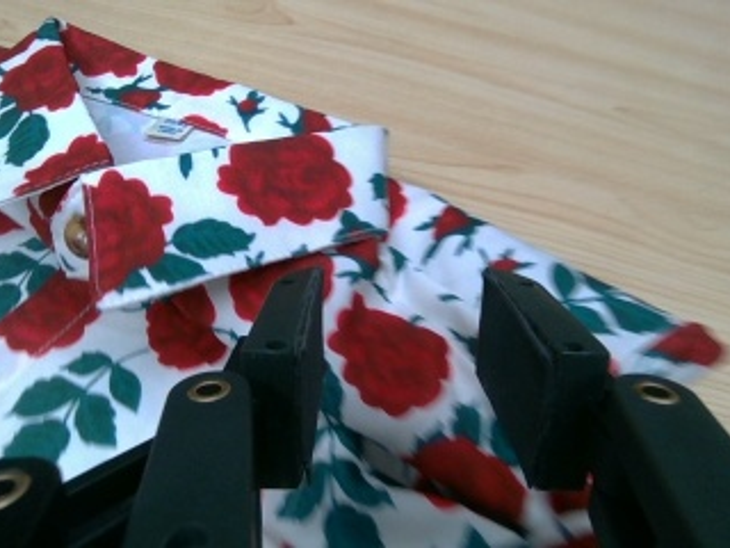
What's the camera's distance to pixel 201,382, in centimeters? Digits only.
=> 7.0
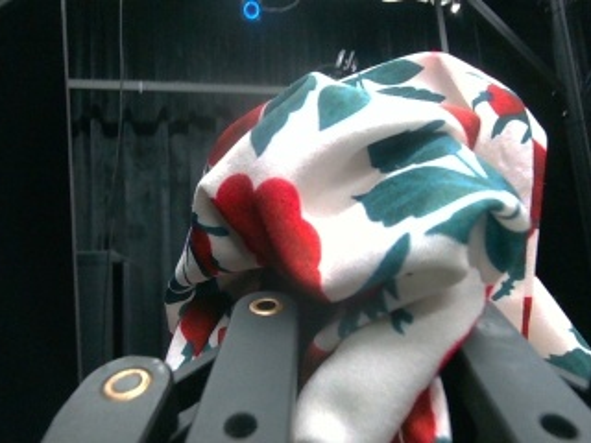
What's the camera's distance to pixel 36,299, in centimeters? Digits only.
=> 106.2
